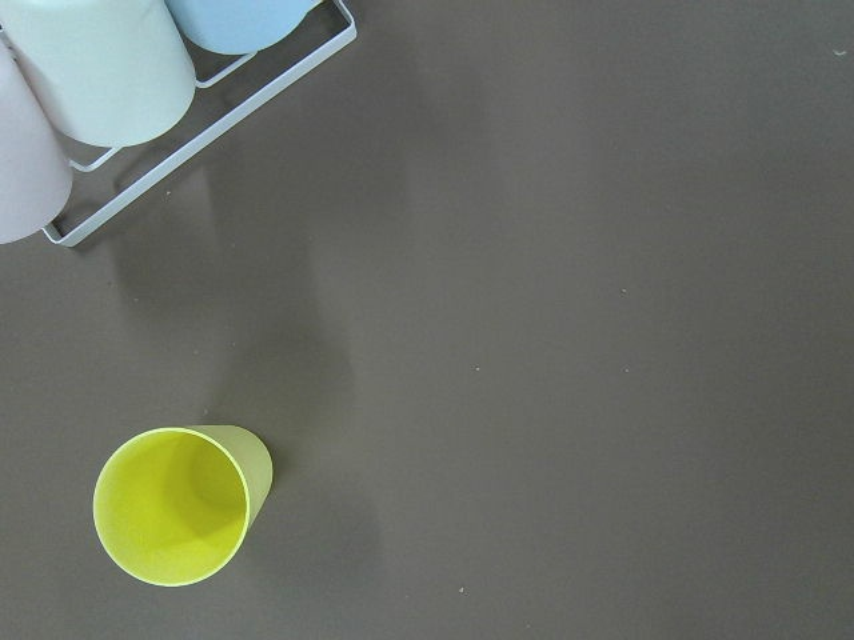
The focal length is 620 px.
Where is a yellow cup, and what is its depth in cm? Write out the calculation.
Pixel: (180, 504)
Edges: (183, 428), (183, 586)
Size in the image = 586 - 428 = 158 px
Actual size ≈ 8.6 cm
Depth = focal length * actual size / size in the image = 620 * 8.6 / 158 = 33.7 cm
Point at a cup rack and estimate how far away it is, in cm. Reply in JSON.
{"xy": [216, 142], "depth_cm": 38.3}
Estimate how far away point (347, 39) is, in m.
0.380
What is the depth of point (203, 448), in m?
0.371
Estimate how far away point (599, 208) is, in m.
0.378
